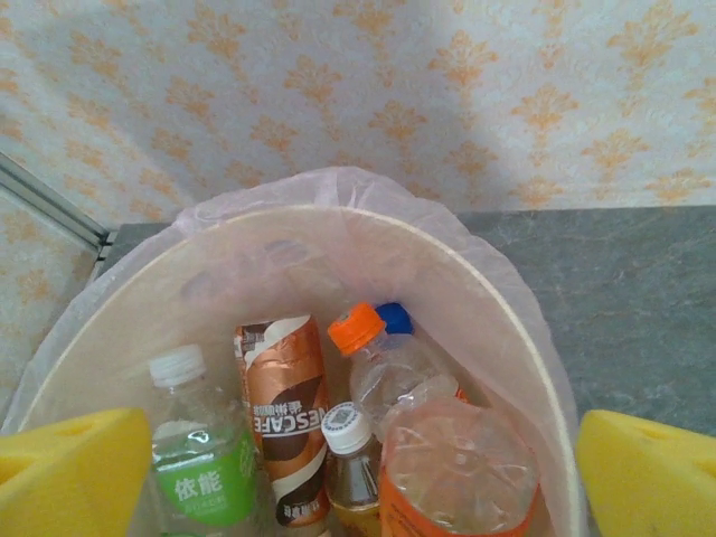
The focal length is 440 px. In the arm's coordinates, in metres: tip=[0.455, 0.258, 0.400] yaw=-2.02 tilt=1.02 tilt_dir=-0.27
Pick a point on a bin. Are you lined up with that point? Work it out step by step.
Bin: pixel (336, 241)
Going straight down, the gripper lands at: (430, 473)
Error right in the image ≈ -0.046 m
Error up in the image ≈ 0.123 m
Image right, in the arm's axes = (cos(yaw), sin(yaw)) = (cos(-2.02), sin(-2.02)) = (-0.434, -0.901)
Image up, in the arm's axes = (-sin(yaw), cos(yaw)) = (0.901, -0.434)
Move = error right * image right + error up * image up = -0.046 * (-0.434, -0.901) + 0.123 * (0.901, -0.434) = (0.131, -0.012) m
New position = tip + move = (0.455, 0.258) + (0.131, -0.012) = (0.586, 0.246) m
Length of the move = sqrt(0.131^2 + (-0.012)^2) = 0.132 m
Lined up (within 0.02 m)? 0.132 >= 0.02, so no
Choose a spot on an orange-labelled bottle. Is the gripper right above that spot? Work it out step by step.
Orange-labelled bottle: pixel (459, 476)
Going straight down, the gripper lands at: (430, 473)
Error right in the image ≈ 0.011 m
Error up in the image ≈ -0.001 m
Image right, in the arm's axes = (cos(yaw), sin(yaw)) = (cos(-2.02), sin(-2.02)) = (-0.434, -0.901)
Image up, in the arm's axes = (-sin(yaw), cos(yaw)) = (0.901, -0.434)
Move = error right * image right + error up * image up = 0.011 * (-0.434, -0.901) + (-0.001) * (0.901, -0.434) = (-0.006, -0.009) m
New position = tip + move = (0.455, 0.258) + (-0.006, -0.009) = (0.449, 0.249) m
Length of the move = sqrt((-0.006)^2 + (-0.009)^2) = 0.011 m
Lined up (within 0.02 m)? 0.011 < 0.02, so yes
